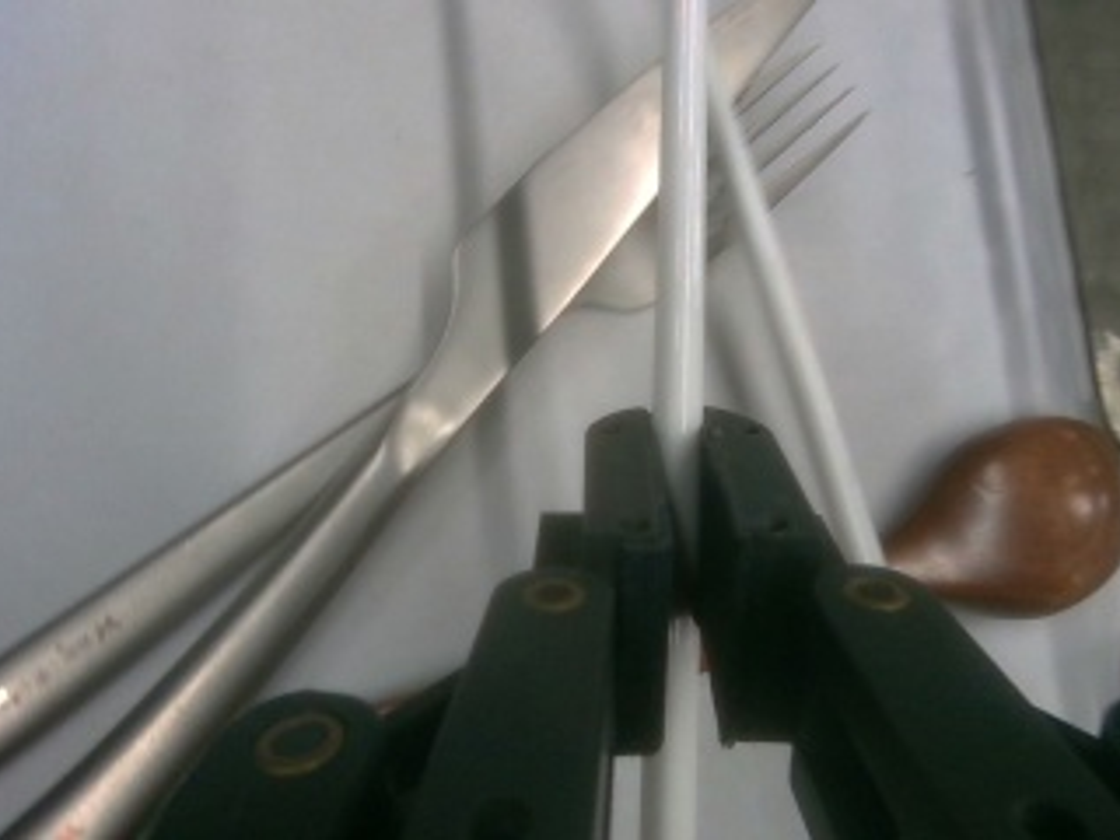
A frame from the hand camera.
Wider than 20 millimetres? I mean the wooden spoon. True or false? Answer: True.
